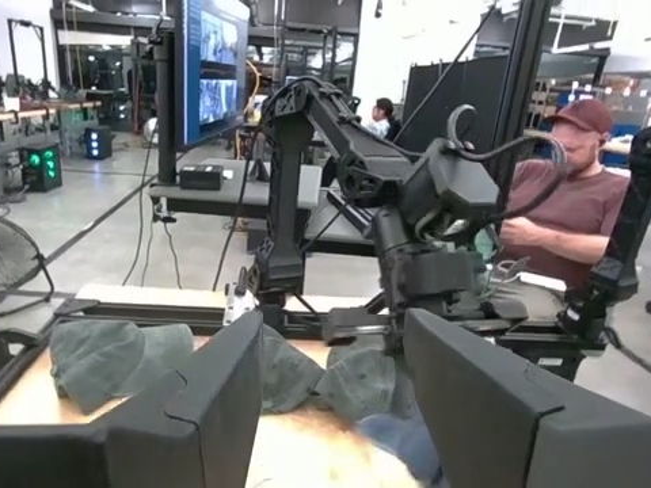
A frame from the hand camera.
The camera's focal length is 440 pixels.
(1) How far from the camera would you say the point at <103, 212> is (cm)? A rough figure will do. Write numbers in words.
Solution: four hundred twenty-five centimetres
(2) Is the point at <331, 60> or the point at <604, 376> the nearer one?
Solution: the point at <604, 376>
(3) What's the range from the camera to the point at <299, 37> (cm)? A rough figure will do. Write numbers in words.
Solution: five hundred three centimetres
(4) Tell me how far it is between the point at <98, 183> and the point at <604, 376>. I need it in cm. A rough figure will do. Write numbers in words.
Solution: five hundred forty-two centimetres
